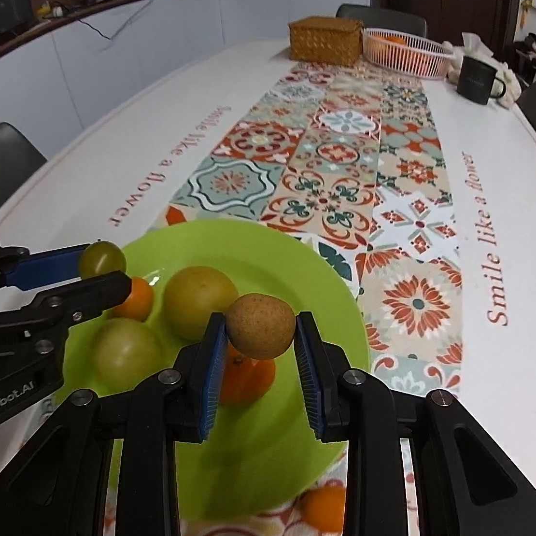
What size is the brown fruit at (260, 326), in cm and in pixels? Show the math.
Real size ≈ 2.5 cm
Edge pixels: (227, 326), (295, 326)
Size in pixels = 295 - 227 = 68 px
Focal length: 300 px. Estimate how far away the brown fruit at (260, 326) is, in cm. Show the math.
Distance = focal length * real size / size in pixels = 300 * 2.5 / 68 = 11.0 cm
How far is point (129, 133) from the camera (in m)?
0.419
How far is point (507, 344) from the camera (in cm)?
17.0
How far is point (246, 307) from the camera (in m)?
0.106
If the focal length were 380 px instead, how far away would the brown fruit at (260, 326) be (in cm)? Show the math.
Distance = focal length * real size / size in pixels = 380 * 2.5 / 68 = 14.0 cm
